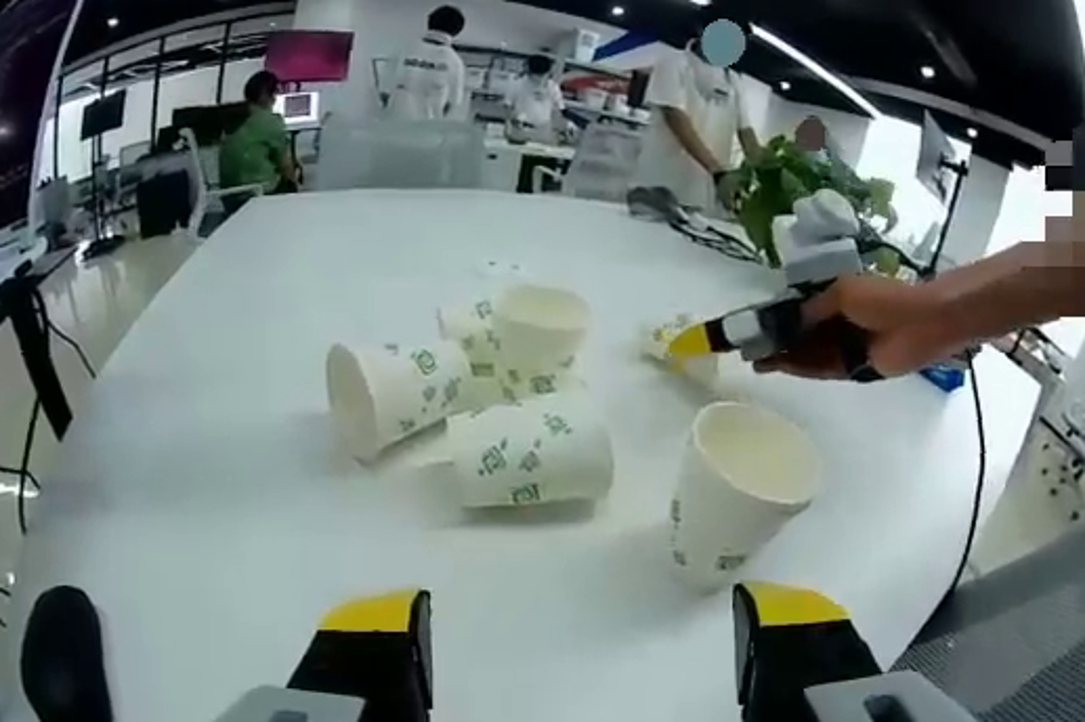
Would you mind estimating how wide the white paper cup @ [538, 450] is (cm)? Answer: 5.7 cm.
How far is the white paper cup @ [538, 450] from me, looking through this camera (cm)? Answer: 23.2 cm.
